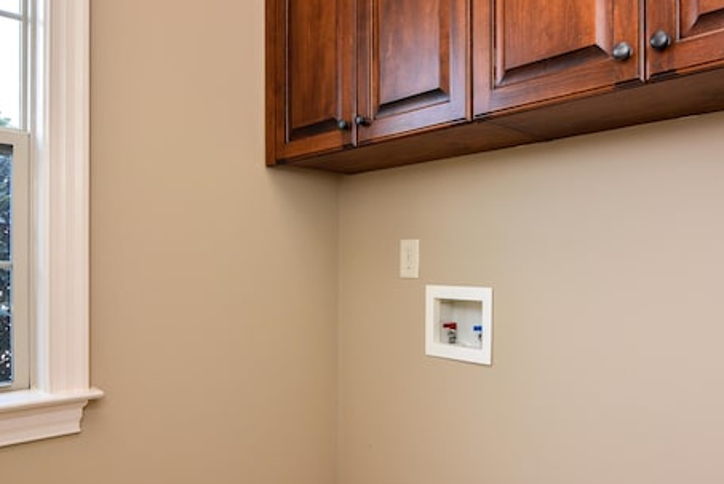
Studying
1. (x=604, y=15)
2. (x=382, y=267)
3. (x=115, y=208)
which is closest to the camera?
(x=604, y=15)

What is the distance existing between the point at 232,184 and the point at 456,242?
0.76m

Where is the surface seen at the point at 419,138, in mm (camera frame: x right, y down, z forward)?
(162, -286, 1579)

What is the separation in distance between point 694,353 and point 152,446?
5.03 ft

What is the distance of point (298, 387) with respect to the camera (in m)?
2.08

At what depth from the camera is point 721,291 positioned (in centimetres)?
126

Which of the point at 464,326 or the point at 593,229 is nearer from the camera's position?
the point at 593,229

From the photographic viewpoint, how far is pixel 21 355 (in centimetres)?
160

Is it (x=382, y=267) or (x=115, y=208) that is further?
(x=382, y=267)

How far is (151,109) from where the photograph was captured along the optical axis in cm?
177

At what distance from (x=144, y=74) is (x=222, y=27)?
31 cm

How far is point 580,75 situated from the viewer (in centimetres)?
119

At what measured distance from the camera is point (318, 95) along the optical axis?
1.81 meters

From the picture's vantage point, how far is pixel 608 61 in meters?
1.14

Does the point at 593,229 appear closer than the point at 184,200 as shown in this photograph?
Yes

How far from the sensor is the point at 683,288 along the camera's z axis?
1.32 metres

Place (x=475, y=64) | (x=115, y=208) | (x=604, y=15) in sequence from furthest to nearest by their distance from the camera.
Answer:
(x=115, y=208) > (x=475, y=64) > (x=604, y=15)

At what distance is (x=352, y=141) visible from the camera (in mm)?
1693

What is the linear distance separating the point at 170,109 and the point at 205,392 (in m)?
0.90

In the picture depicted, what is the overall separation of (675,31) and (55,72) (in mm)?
1511

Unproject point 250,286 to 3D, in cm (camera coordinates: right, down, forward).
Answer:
(-38, 15, 195)

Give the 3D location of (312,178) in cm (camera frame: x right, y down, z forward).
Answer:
(-18, -24, 214)

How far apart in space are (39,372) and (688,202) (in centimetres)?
174
